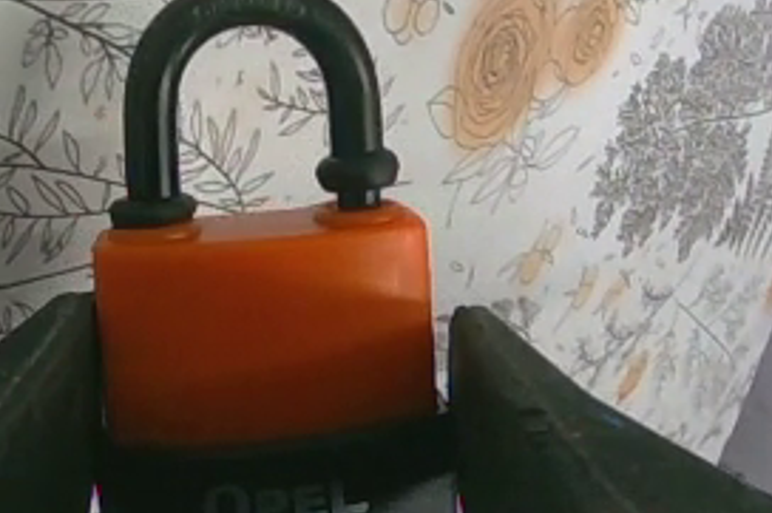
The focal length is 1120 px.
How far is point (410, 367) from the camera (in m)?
0.136
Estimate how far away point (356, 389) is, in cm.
13.5
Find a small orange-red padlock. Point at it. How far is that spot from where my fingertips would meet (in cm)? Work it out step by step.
Where the fingertips would meet: pixel (274, 329), depth ≈ 14.9 cm
Small orange-red padlock: pixel (265, 327), depth ≈ 13.2 cm
Forward = object depth − fingertip depth = 13.2 − 14.9 = -1.7 cm
Right of the fingertips ≈ -0.1 cm
Down from the fingertips ≈ -0.2 cm
Total distance = √(forward² + right² + down²) = √((-1.7)² + (-0.1)² + (-0.2)²) = 1.7 cm
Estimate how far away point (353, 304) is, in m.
0.133
